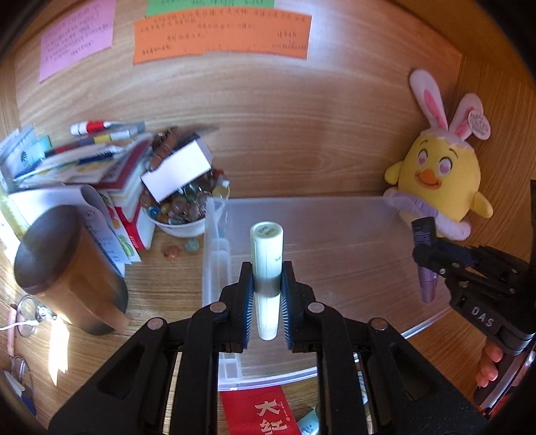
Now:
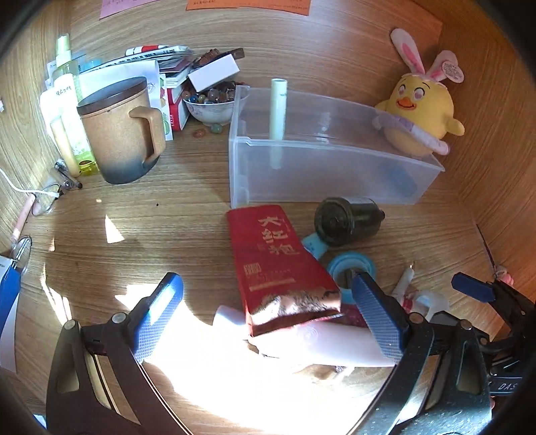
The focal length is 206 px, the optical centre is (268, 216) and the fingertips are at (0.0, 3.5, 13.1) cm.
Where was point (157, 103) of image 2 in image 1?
[107, 230]
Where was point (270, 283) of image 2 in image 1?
out of view
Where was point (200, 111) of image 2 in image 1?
[166, 230]
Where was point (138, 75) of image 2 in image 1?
[69, 205]
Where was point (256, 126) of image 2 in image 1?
[239, 247]
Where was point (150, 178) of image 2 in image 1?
[124, 331]
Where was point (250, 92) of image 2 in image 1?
[226, 205]
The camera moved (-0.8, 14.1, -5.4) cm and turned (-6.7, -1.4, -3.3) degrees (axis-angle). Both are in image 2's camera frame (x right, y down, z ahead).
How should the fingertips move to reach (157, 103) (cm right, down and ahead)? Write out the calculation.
Match in image 1: (107, 230)
Lens distortion: too large to triangulate
Estimated depth ≈ 22.0 cm
Right of the camera ≈ -15.1 cm
Down from the camera ≈ -15.4 cm
From the fingertips = (right, down, depth) − fingertips = (-15.1, -15.4, 22.0) − (0.0, 3.5, 13.1) = (-15.1, -18.9, 8.9) cm
Between the fingers? no
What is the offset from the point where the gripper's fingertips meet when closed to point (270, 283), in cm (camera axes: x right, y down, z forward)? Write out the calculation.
Match in image 1: out of view, so can't triangulate
Estimated depth ≈ 11.3 cm
Right of the camera ≈ 0.2 cm
Down from the camera ≈ 3.9 cm
From the fingertips = (right, down, depth) − fingertips = (0.2, 3.9, 11.3) − (0.0, 3.5, 13.1) = (0.2, 0.4, -1.8) cm
Between the fingers? yes
